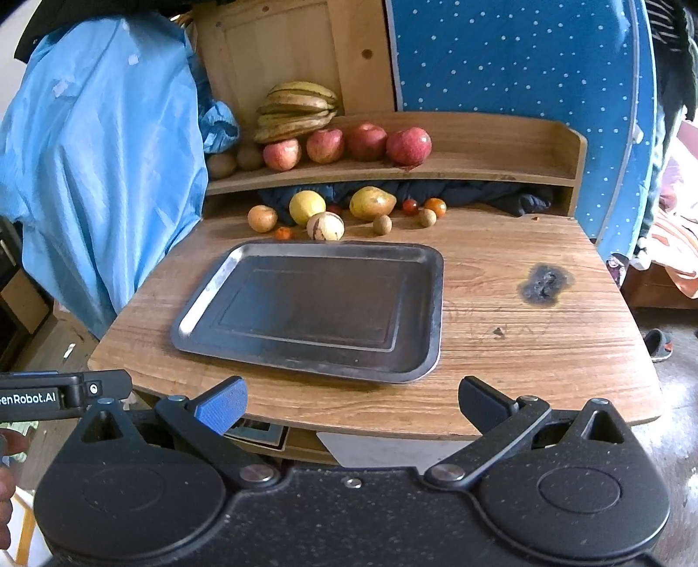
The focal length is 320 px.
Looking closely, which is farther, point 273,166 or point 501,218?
point 273,166

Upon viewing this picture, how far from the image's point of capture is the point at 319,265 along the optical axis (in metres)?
0.42

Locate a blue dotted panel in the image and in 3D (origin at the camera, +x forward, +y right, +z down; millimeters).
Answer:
(502, 57), at (376, 242, -393)

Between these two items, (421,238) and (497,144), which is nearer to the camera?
(421,238)

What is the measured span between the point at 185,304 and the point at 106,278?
0.585ft

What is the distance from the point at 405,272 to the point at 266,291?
0.17 m

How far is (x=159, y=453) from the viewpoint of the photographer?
0.06 metres

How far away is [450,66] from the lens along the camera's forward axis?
41.2 centimetres

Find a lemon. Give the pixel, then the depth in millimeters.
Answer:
(306, 207), 466 millimeters

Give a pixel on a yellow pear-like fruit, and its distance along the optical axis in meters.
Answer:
(372,203), 0.455 meters

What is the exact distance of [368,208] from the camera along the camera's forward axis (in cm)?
45.7

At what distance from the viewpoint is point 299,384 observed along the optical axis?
0.969ft

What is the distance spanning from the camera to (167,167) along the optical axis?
0.47 m

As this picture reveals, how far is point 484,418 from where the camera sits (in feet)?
0.33

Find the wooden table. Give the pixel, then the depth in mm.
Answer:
(524,349), 285 mm

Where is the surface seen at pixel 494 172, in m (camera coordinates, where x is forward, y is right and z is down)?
(0.432, 0.213, -0.193)

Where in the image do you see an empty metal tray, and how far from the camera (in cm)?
(439, 305), 32.6 cm

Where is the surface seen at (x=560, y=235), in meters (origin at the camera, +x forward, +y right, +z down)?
(0.408, 0.309, -0.096)

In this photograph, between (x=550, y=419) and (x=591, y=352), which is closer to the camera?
(x=550, y=419)

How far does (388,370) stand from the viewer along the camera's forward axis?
294mm

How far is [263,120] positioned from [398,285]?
0.38 meters

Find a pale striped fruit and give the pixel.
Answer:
[325, 226]

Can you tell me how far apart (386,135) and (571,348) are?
1.341 ft
